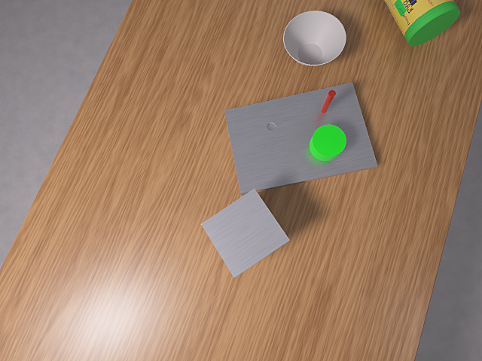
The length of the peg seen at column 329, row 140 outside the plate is 2.7 cm.
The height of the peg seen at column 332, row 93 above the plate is 5.3 cm.
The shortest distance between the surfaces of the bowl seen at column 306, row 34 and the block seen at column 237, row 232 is 20.8 cm.
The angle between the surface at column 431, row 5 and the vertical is 67°.
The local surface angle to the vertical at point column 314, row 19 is 31°.
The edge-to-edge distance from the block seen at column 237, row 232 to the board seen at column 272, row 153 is 0.5 cm.
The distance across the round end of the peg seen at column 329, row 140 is 4.7 cm.
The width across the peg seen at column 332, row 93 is 1.0 cm.
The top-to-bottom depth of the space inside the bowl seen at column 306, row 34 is 4.0 cm.
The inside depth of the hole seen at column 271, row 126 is 0.3 cm.
